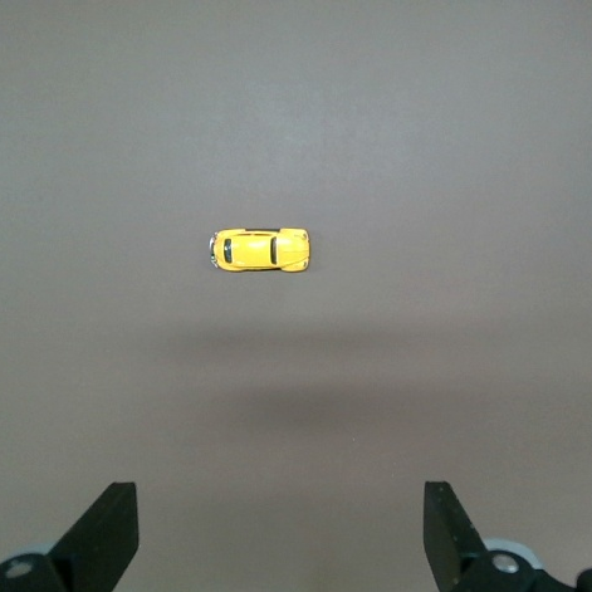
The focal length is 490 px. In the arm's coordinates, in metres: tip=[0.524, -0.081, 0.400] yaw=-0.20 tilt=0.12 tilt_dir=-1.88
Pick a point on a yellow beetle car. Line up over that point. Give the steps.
Yellow beetle car: pixel (240, 250)
Spot straight below the gripper: (308, 289)
Error right in the image ~ -0.070 m
Error up in the image ~ 0.048 m
Image right, in the arm's axes = (cos(yaw), sin(yaw)) = (cos(-0.20), sin(-0.20)) = (0.980, -0.199)
Image up, in the arm's axes = (-sin(yaw), cos(yaw)) = (0.199, 0.980)
Move = error right * image right + error up * image up = -0.070 * (0.980, -0.199) + 0.048 * (0.199, 0.980) = (-0.059, 0.061) m
Goal = tip + move = (0.524, -0.081) + (-0.059, 0.061) = (0.465, -0.020) m
Distance to move = sqrt((-0.059)**2 + 0.061**2) = 0.085 m
Lined up before the move (within 0.02 m)? 0.085 >= 0.02, so no
